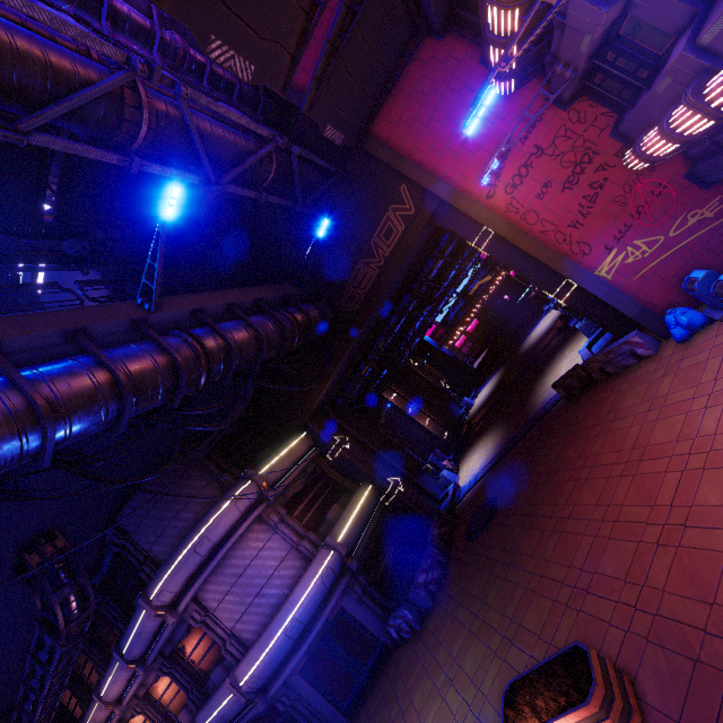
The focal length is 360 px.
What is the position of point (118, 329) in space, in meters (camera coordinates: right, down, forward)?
(-5.98, -0.79, 8.88)

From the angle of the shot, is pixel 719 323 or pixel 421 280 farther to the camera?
pixel 421 280

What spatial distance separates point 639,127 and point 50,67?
13653mm

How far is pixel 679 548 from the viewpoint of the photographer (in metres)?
6.75

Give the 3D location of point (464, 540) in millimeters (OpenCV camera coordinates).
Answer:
(4423, 7662, 15469)

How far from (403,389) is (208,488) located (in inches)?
760

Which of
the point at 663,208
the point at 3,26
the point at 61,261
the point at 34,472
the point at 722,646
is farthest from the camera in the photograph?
the point at 61,261

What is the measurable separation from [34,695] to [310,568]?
12211 millimetres

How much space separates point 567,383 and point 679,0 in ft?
38.6

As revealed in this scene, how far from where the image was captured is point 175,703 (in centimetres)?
1830

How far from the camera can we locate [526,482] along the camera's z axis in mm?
13883

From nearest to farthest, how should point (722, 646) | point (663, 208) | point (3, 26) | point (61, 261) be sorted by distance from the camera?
1. point (722, 646)
2. point (3, 26)
3. point (663, 208)
4. point (61, 261)

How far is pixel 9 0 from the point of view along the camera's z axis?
17.9 ft

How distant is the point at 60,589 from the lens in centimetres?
1188

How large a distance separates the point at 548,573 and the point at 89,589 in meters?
15.0

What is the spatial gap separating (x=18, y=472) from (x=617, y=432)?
16.9 m

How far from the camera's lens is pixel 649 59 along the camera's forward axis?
8.31 metres

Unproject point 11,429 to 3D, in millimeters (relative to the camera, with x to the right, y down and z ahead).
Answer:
(-5932, 1159, 6133)

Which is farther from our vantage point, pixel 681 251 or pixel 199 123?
pixel 681 251

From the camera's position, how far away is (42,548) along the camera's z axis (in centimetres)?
1192

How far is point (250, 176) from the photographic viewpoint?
12.2 metres

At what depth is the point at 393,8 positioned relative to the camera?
1043 centimetres

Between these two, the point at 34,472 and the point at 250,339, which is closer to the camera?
the point at 34,472
